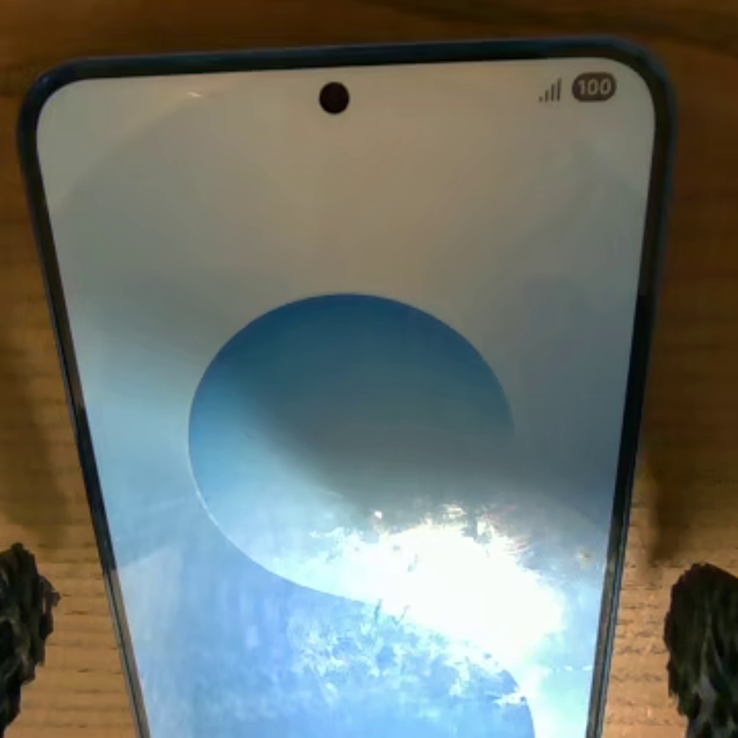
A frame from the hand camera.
### How far the fingers are from the phone at (347, 370) in inches?
1.4 inches.

